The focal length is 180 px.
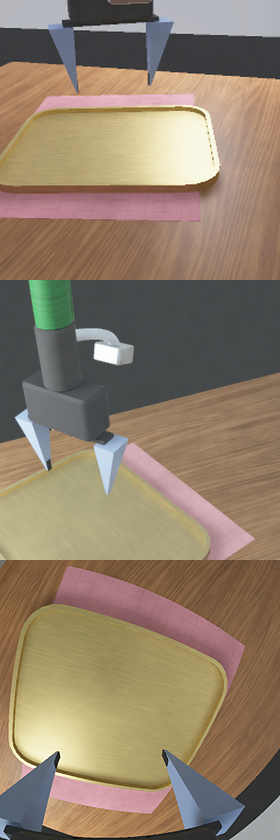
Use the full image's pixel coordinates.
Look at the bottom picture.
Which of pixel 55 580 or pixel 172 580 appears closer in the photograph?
pixel 55 580

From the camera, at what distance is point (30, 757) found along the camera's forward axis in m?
0.232

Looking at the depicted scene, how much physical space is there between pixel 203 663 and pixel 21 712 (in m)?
0.267

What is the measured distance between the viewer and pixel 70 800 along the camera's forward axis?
0.283 m

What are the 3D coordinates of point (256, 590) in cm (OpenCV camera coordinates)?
(21.0, -18.5, 21.6)

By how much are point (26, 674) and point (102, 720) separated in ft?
0.396

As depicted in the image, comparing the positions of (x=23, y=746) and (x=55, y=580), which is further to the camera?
(x=23, y=746)

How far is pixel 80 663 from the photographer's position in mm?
203

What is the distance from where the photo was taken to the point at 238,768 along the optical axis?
0.346 m

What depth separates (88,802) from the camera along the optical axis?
29.3cm

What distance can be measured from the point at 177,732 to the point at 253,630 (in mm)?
214

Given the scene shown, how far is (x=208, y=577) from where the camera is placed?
197mm

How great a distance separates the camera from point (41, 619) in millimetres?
173

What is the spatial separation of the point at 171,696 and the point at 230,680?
10.8cm

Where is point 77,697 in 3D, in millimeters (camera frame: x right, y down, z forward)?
(-79, -4, 216)

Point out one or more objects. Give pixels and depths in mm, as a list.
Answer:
- tray [109, 698]: 225 mm

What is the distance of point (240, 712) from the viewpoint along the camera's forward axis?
286 millimetres
